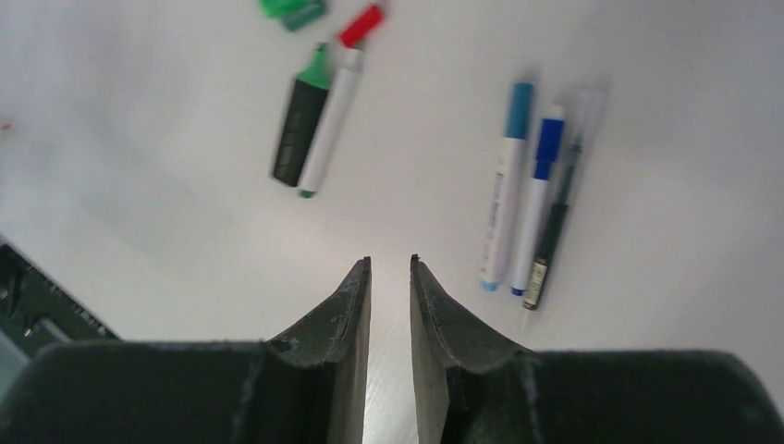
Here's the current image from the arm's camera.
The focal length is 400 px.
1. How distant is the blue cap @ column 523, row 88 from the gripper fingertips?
Straight-line range from the fingertips to the blue cap @ column 523, row 88: 13.5 cm.
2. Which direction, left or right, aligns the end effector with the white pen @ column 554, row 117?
Relative to the end effector, the white pen @ column 554, row 117 falls on the right.
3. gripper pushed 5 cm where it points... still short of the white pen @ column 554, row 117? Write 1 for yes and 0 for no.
1
